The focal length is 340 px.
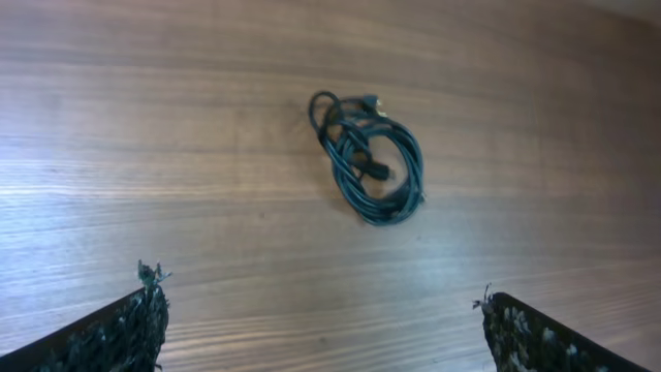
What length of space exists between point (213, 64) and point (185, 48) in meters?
0.033

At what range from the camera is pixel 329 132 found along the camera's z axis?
1.302 ft

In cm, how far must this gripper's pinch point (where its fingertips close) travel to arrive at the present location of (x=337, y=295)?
29.3

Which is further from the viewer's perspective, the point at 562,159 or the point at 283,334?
the point at 562,159

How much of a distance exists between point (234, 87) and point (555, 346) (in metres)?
0.373

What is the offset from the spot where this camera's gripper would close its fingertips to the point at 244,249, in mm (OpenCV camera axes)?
(-89, 31, 252)

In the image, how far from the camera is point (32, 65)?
30.9 centimetres

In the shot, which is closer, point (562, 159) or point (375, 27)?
point (375, 27)

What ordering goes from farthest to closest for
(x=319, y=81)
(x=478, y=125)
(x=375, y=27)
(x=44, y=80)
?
1. (x=478, y=125)
2. (x=375, y=27)
3. (x=319, y=81)
4. (x=44, y=80)

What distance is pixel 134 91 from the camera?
337 millimetres

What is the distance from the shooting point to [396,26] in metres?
0.477

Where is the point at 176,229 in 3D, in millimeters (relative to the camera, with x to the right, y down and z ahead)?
(-152, 42, 327)

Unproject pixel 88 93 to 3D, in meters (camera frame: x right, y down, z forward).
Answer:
(-0.235, -0.090, 0.321)

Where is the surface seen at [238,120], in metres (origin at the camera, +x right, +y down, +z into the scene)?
(-0.103, -0.073, 0.370)

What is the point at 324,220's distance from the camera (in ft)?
1.264

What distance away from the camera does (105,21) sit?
1.112ft

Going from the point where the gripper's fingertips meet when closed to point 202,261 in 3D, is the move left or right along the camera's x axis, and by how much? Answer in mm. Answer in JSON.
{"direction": "left", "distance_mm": 126}

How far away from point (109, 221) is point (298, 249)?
0.604ft

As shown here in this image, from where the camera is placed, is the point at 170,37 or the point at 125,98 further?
the point at 170,37

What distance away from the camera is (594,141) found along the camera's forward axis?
0.598 meters

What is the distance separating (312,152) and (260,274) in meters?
0.149

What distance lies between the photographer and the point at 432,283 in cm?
42.2

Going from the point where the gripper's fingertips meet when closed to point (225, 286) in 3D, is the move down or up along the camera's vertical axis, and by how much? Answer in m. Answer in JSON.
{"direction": "down", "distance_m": 0.066}

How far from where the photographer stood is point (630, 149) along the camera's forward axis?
25.00 inches

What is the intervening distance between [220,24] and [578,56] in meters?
0.648

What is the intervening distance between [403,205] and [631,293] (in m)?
0.484

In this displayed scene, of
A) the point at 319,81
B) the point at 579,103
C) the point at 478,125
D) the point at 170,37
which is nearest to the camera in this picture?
the point at 170,37
